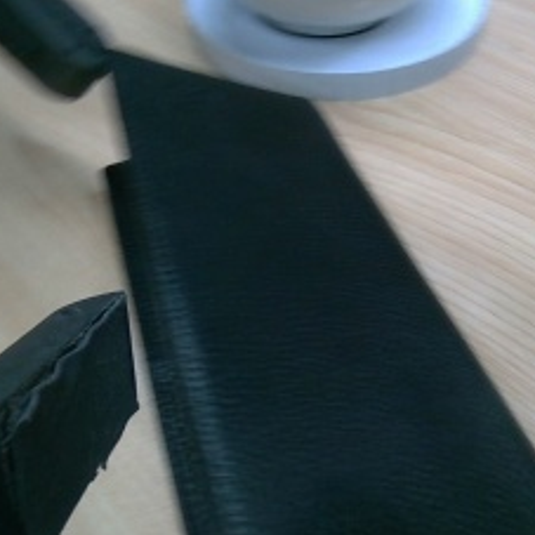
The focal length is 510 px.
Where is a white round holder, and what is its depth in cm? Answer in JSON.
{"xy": [380, 62], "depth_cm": 24.4}
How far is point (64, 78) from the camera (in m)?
0.17
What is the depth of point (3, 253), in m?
0.20
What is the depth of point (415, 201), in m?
0.21
